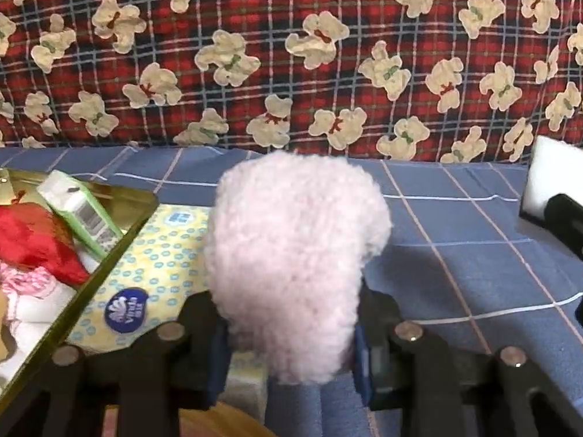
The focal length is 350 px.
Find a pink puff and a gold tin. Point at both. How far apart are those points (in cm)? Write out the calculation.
Pink puff: pixel (294, 260), depth ≈ 8.9 cm
Gold tin: pixel (109, 260), depth ≈ 17.5 cm
Offset in the image plane ≈ 10.4 cm
Depth offset = 17.5 - 8.9 = 8.6 cm
Total distance = √(offset in the image plane² + depth offset²) = √(10.4² + 8.6²) = 13.5 cm
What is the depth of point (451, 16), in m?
0.402
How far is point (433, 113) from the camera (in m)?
0.462
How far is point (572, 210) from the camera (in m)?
0.117
